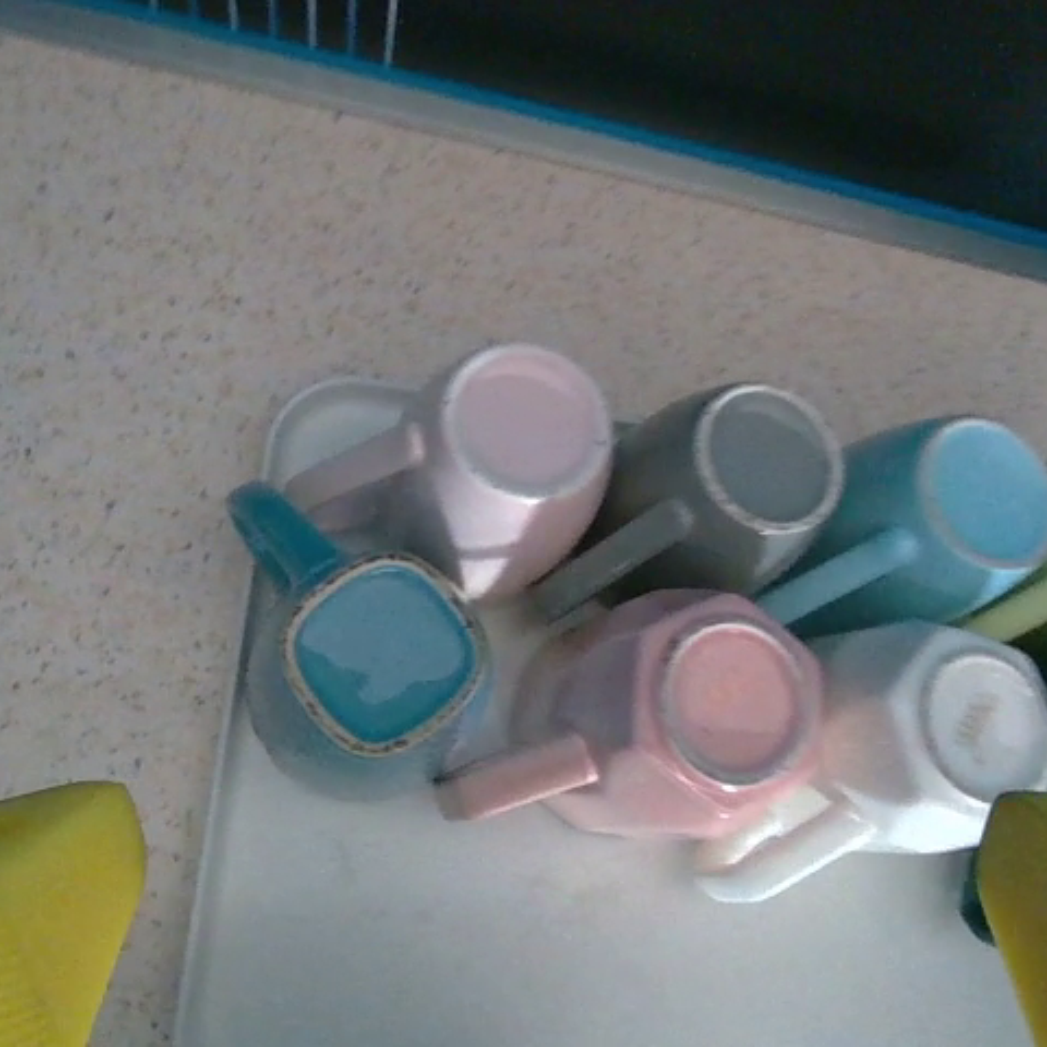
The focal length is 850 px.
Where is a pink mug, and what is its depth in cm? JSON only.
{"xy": [664, 720], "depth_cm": 23.2}
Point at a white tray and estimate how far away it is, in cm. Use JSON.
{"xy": [358, 925], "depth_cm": 29.9}
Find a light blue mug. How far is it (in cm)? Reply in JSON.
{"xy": [367, 675], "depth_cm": 22.3}
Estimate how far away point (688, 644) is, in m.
0.239
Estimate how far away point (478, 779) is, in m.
0.266
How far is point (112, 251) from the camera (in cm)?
34.9
